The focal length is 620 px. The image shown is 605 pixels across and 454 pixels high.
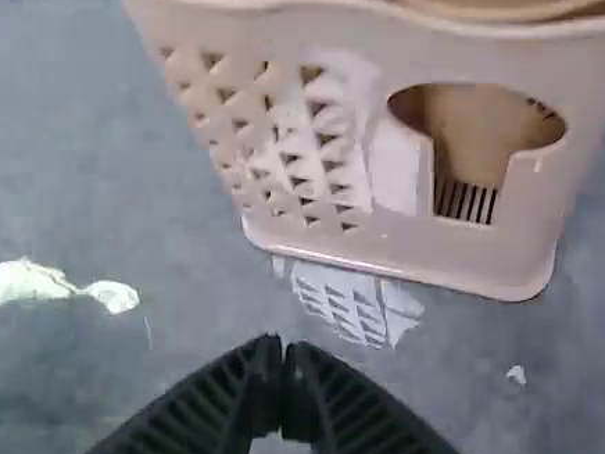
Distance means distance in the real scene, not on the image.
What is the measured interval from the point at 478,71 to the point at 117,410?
21.1cm

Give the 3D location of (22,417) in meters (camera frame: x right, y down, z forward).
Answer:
(-0.123, 0.084, 0.281)

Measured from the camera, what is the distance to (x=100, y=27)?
0.403m

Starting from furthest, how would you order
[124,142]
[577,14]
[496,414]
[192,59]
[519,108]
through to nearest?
[124,142]
[496,414]
[192,59]
[519,108]
[577,14]

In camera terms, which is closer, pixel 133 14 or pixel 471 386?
pixel 133 14

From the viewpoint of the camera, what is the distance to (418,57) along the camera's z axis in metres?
0.151

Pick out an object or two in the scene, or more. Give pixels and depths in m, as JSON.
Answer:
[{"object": "mat", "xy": [0, 281], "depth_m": 0.319}, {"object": "basket", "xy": [335, 115], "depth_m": 0.189}]

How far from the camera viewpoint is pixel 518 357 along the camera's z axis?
254 mm

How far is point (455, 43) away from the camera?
142 mm

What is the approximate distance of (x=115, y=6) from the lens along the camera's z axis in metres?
0.410

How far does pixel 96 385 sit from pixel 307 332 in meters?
0.096

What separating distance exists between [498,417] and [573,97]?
14.4 centimetres

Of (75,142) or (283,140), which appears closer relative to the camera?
(283,140)

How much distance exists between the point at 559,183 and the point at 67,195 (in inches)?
10.00

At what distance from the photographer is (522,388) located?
0.813 feet

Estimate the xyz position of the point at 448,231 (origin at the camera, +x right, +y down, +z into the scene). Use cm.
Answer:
(5.5, 0.2, 23.3)

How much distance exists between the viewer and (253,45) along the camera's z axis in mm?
171

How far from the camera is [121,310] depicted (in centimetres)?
29.9
